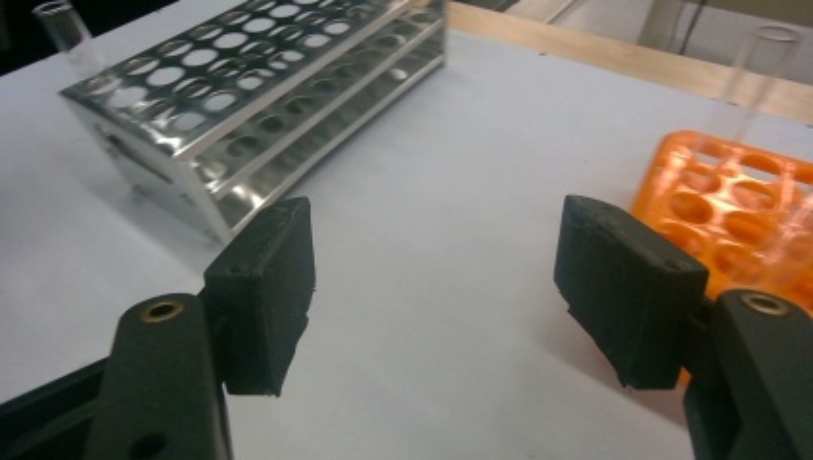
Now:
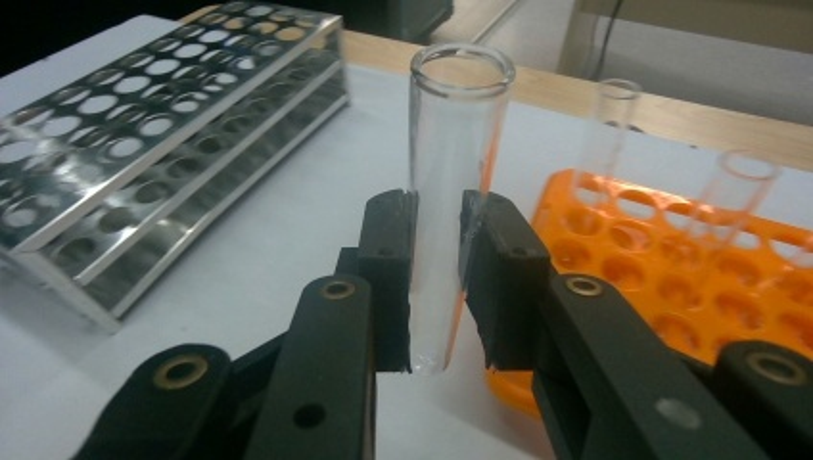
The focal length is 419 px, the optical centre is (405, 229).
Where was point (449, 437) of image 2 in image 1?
[550, 375]
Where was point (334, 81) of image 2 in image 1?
[432, 41]
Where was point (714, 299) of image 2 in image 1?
out of view
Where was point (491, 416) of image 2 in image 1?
[592, 361]
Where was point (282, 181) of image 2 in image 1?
[381, 131]
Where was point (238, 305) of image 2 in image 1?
[343, 238]
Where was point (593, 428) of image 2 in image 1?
on the gripper
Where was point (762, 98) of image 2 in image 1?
out of view
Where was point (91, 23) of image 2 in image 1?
out of view
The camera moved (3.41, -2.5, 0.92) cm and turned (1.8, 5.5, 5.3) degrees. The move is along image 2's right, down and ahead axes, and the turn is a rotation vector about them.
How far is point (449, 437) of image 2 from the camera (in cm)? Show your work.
Match in image 1: (550, 375)
Lens distortion: small
With the camera's turn undone = (550, 375) rotated by (-1.8, -5.5, -5.3) degrees = (521, 373)
Shift in x = 521 - 449 = 72 px
Pixels from centre = 521 - 405 = 116 px
Depth = (focal length × move right - pixels from centre × move ahead) / shift = (419 × 3.41 - 116 × 0.92) / 72 = (1428.79 - 106.72) / 72 = 1322.07 / 72 = 18.4 cm
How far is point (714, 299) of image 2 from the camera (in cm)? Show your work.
Match in image 1: out of view, so can't triangulate
Depth ≈ 17.1 cm
